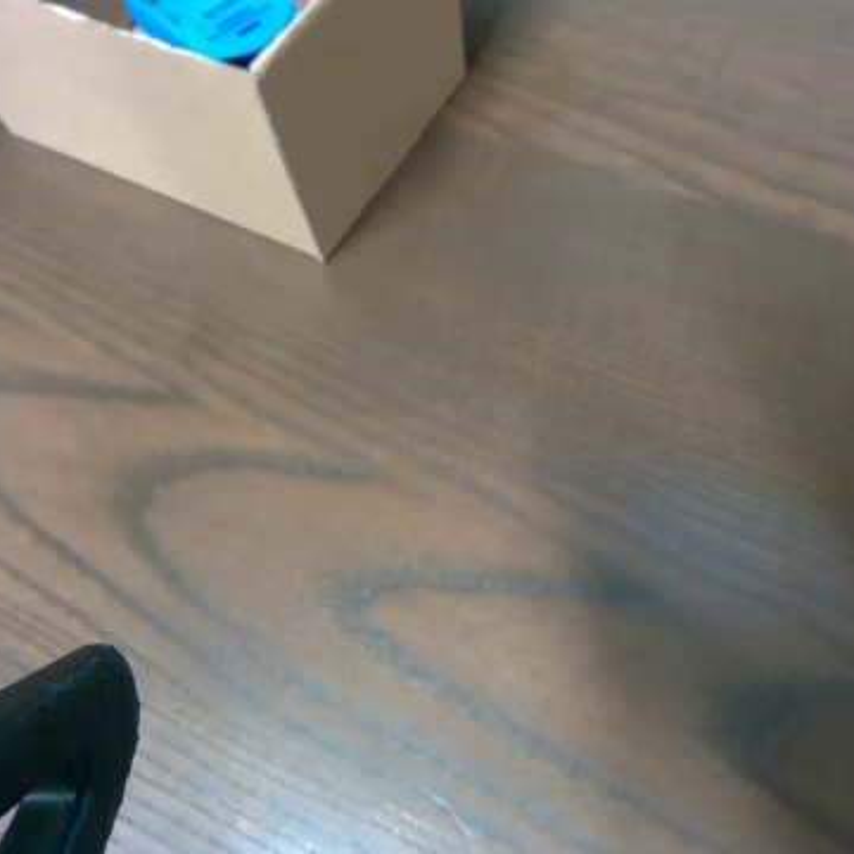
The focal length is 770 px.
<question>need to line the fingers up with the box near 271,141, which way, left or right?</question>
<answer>left</answer>
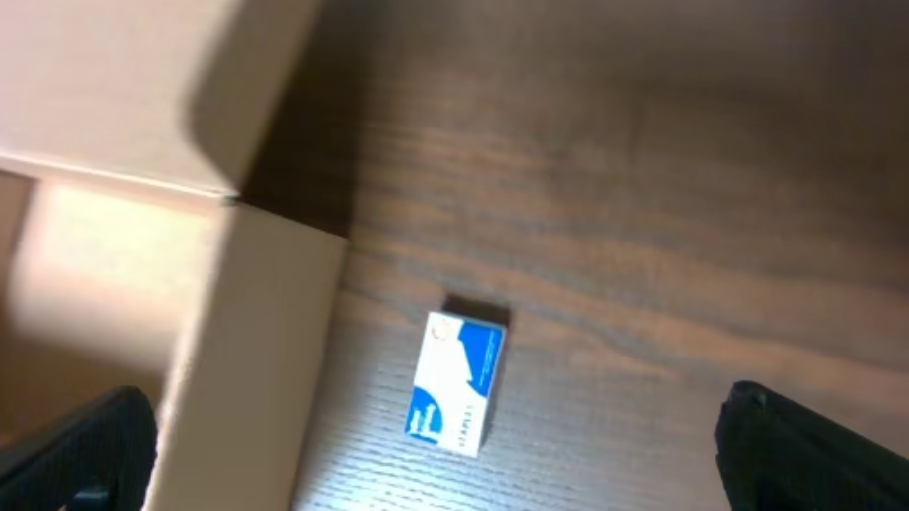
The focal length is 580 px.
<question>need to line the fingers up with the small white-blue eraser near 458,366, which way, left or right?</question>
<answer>right</answer>
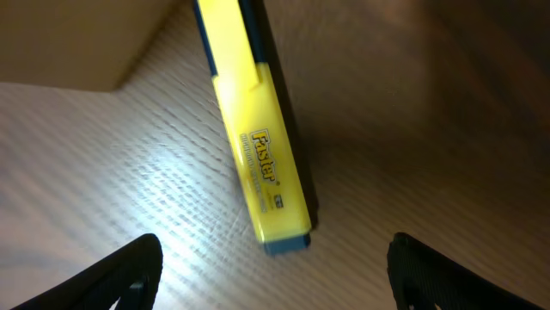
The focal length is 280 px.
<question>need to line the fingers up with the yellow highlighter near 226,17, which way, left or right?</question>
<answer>left</answer>
